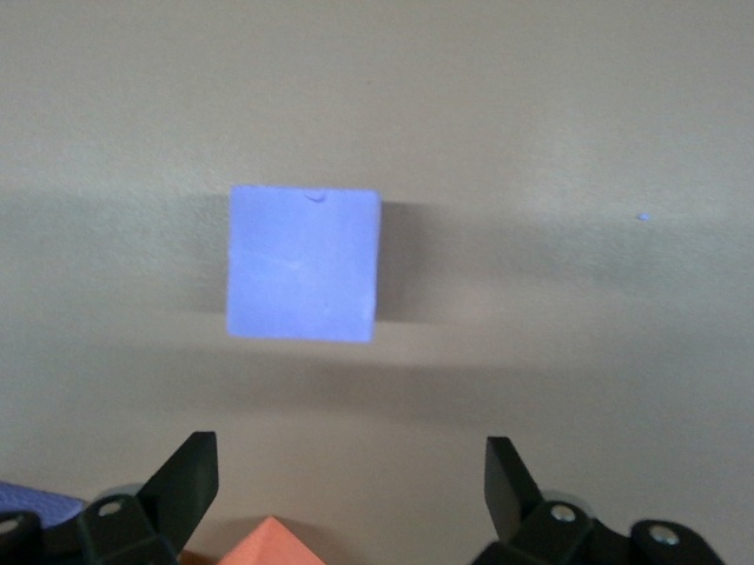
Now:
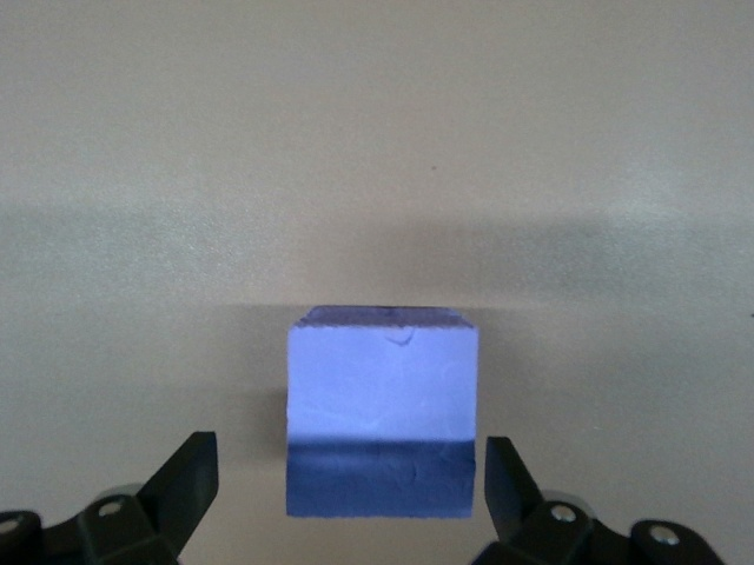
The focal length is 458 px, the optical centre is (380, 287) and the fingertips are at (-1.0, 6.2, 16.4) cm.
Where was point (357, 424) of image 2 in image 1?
[282, 263]
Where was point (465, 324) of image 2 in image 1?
[370, 188]
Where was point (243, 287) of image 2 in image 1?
[207, 180]
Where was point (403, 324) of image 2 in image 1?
[320, 188]
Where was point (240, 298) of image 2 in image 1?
[203, 188]
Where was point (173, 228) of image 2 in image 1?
[152, 131]
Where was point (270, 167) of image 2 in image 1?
[233, 78]
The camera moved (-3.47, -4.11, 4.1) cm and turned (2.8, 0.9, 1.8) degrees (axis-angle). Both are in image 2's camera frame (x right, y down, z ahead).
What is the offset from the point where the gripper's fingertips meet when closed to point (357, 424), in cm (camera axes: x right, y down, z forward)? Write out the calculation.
Same point in image 1: (282, 263)
Lens distortion: small
Corrected for the turn = (282, 263) rotated by (-2.8, -0.9, -1.8) degrees = (274, 289)
Disparity in y = 289 - 424 = -135 px
Pixels from centre = 289 - 287 = 2 px
Depth = (focal length · move down - pixels from centre · move ahead) / disparity = (458 · (-4.11) - 2 · 4.1) / (-135) = (-1882.38 - 8.2) / (-135) = -1890.58 / (-135) = 14.0 cm
Right of the camera = (x - centre x) · depth / focal length = (357 - 380) · 14.0 / 458 = -0.7 cm
Down from the camera = (y - centre y) · depth / focal length = (424 - 287) · 14.0 / 458 = 4.2 cm
Offset = (right, down, depth) - fingertips = (-0.7, 4.2, 14.0) - (-1.0, 6.2, 16.4) = (0.3, -2.0, -2.4) cm
Between the fingers? no
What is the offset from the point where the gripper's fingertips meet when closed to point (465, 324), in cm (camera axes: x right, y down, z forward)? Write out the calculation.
Same point in image 1: (370, 188)
Lens distortion: small
Corrected for the turn = (370, 188) rotated by (-2.8, -0.9, -1.8) degrees = (360, 212)
Disparity in y = 212 - 324 = -112 px
Pixels from centre = 212 - 287 = -75 px
Depth = (focal length · move down - pixels from centre · move ahead) / disparity = (458 · (-4.11) - (-75) · 4.1) / (-112) = (-1882.38 - (-307.5)) / (-112) = -1574.88 / (-112) = 14.1 cm
Right of the camera = (x - centre x) · depth / focal length = (465 - 380) · 14.1 / 458 = 2.6 cm
Down from the camera = (y - centre y) · depth / focal length = (324 - 287) · 14.1 / 458 = 1.1 cm
Offset = (right, down, depth) - fingertips = (2.6, 1.1, 14.1) - (-1.0, 6.2, 16.4) = (3.6, -5.1, -2.3) cm
Between the fingers? no
